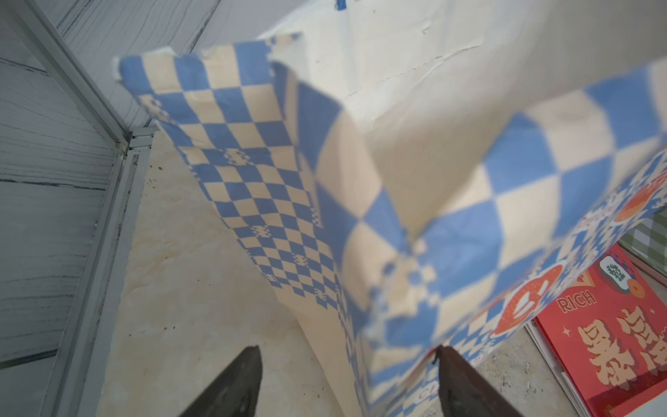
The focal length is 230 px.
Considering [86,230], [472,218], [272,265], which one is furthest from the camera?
[86,230]

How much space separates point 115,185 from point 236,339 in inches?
12.04

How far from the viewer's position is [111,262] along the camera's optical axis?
30.1 centimetres

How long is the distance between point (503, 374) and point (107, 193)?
587mm

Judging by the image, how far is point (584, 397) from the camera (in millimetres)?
259

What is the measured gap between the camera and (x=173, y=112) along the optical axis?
7.5cm

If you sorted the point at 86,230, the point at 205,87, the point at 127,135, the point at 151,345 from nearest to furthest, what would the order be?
1. the point at 205,87
2. the point at 151,345
3. the point at 86,230
4. the point at 127,135

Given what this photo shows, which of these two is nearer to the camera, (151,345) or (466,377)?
(466,377)

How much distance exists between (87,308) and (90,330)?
26 mm

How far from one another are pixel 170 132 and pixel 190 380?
0.266m

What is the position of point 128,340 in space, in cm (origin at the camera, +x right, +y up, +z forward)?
(-23.8, -12.4, 25.8)

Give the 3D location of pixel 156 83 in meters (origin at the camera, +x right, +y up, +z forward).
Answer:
(-0.055, 0.038, 0.069)

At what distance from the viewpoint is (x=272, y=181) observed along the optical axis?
9.6cm

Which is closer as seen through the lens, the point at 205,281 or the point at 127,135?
the point at 205,281

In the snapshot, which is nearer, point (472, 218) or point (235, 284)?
point (472, 218)

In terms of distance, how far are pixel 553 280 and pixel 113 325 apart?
418 millimetres

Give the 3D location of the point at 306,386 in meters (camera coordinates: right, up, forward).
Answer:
(-0.038, -0.167, 0.252)

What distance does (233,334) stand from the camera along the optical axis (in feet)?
0.885

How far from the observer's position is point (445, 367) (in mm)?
83

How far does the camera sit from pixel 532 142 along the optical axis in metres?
0.048

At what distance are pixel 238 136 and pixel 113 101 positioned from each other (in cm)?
44.3

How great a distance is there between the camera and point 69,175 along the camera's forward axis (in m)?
0.299

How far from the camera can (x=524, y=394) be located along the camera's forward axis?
272 millimetres
